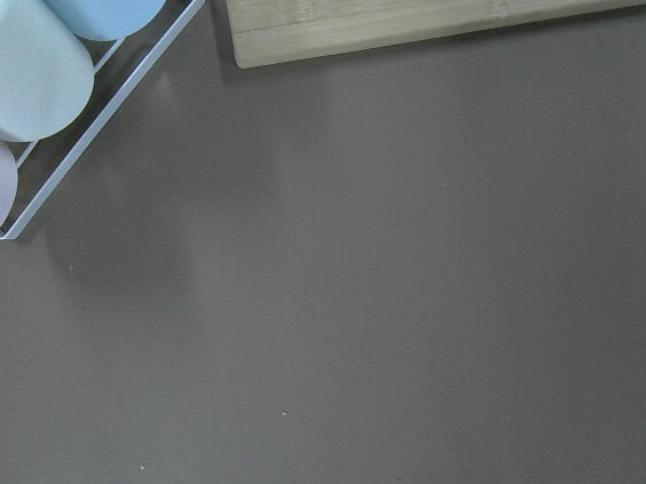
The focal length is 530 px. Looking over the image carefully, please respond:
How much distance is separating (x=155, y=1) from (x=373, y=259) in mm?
218

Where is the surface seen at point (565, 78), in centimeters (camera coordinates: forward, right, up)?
(38.8, 17.5, 11.9)

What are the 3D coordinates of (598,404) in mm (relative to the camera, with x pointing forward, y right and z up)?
(391, 199, -118)

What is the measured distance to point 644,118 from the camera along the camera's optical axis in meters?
0.389

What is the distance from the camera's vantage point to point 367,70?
386 mm

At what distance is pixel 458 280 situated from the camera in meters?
0.388

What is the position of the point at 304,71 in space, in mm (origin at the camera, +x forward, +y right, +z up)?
(385, -14, 124)

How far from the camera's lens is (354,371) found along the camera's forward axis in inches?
15.29

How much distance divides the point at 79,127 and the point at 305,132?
0.537ft

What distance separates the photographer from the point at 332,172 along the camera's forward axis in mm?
386

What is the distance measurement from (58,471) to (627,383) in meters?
0.419

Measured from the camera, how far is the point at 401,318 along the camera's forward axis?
38.8 cm

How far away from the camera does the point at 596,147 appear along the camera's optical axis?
0.388m

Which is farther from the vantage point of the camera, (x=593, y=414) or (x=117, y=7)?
(x=593, y=414)

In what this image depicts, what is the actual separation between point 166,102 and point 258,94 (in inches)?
2.65

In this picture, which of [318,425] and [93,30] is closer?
[93,30]

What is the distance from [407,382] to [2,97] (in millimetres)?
310

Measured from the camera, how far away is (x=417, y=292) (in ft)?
1.274

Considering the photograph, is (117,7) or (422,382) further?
(422,382)

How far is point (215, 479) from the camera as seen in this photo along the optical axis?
389 millimetres

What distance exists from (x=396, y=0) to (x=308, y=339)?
24.8 cm
